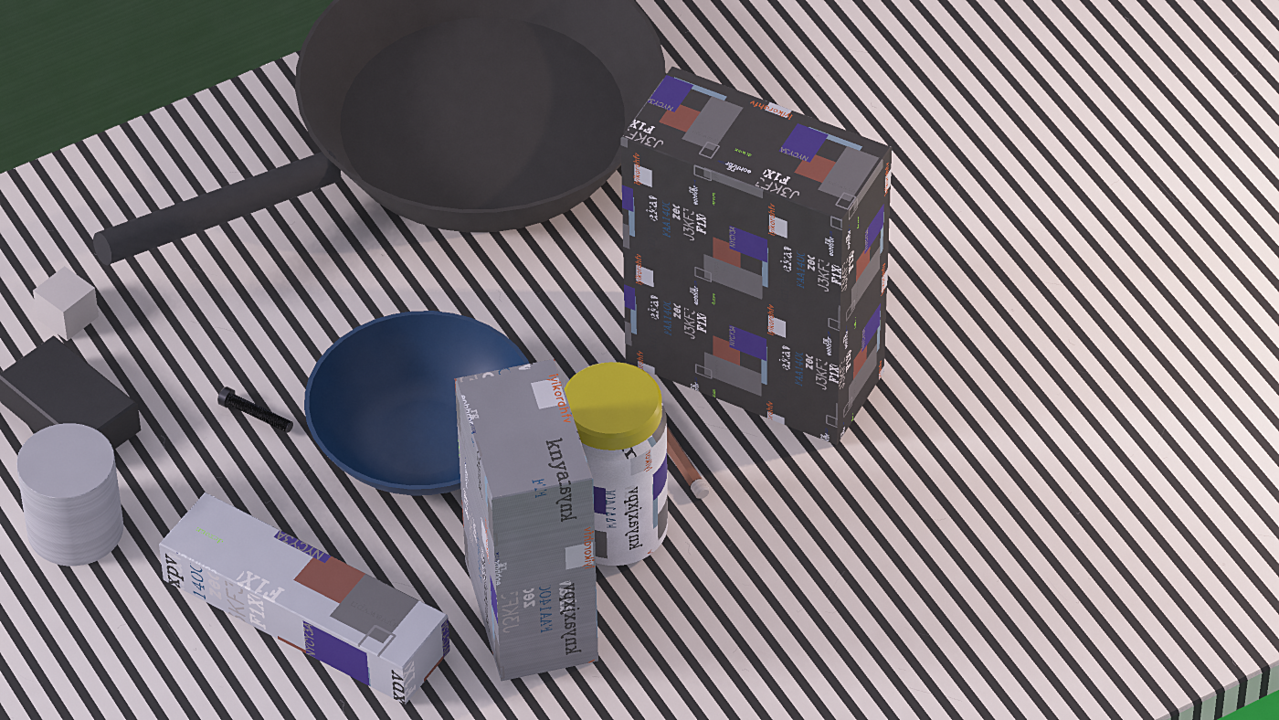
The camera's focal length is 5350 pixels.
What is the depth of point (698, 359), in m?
3.31
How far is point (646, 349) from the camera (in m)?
3.33
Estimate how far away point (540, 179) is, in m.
3.45
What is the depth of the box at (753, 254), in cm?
334.4
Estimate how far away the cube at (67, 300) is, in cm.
350.8
